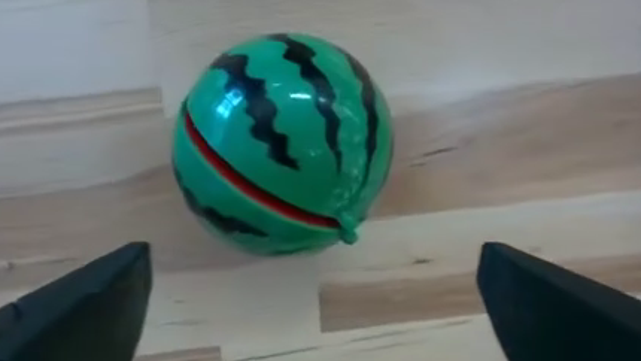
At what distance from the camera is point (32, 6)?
0.152 m

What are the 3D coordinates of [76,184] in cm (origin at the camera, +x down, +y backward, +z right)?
(0.1, -16.7, -8.8)

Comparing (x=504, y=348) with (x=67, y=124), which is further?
(x=67, y=124)

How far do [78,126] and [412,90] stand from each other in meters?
0.119

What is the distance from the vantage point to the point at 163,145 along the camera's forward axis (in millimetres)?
169

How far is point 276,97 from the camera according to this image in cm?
11.8

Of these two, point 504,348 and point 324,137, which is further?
point 324,137

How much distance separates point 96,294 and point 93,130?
10.5 centimetres

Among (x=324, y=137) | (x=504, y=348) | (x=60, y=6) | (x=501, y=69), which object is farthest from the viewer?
(x=501, y=69)

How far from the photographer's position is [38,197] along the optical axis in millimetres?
165

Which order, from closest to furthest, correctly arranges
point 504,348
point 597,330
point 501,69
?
point 597,330 → point 504,348 → point 501,69

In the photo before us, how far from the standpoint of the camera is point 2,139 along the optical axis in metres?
0.159

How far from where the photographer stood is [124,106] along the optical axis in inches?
6.44

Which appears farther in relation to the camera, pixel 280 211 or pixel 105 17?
pixel 105 17

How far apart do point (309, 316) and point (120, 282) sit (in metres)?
0.117

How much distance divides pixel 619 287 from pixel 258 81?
179mm

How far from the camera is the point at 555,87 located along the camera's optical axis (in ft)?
0.608

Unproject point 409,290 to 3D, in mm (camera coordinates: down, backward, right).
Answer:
(44, -196, 35)

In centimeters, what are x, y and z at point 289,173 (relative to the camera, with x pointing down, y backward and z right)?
(-0.2, -12.1, -0.8)

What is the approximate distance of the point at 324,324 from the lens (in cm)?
19.3

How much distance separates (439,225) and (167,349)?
117 millimetres

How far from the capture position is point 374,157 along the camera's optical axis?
5.13 inches

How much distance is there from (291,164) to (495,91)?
99mm
